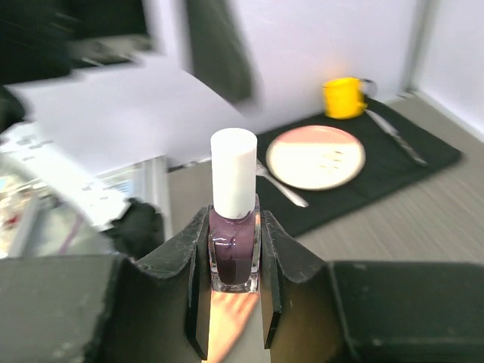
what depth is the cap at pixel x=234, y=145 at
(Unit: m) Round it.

Estimated at 0.10m.

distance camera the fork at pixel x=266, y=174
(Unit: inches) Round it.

Somewhere near 27in.

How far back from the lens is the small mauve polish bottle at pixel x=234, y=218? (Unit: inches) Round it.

Maybe 4in.

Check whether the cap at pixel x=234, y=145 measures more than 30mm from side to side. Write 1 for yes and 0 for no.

0

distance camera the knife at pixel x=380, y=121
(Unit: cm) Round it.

Somewhere near 72cm.

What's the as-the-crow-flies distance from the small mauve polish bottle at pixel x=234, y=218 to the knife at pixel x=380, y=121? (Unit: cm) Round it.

Close to 71cm.

